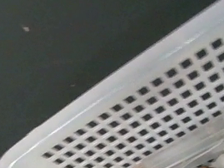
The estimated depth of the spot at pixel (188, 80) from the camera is 22.6 cm.
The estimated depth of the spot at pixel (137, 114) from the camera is 23.6 cm.
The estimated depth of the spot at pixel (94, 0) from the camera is 37.8 cm.
